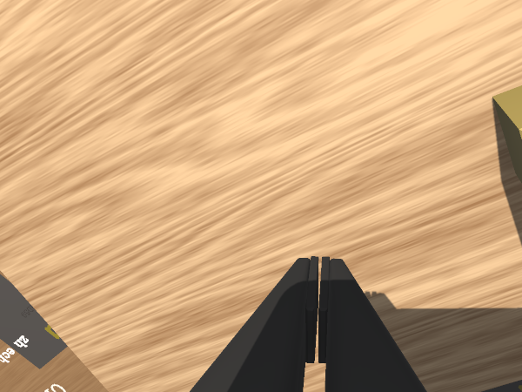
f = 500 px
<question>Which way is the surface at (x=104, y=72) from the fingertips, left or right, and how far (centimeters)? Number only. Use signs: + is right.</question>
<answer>-8.1</answer>
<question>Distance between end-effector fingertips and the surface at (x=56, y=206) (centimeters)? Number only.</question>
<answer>14.2</answer>
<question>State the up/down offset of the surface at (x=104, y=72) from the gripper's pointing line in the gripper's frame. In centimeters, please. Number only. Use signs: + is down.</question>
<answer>-3.6</answer>
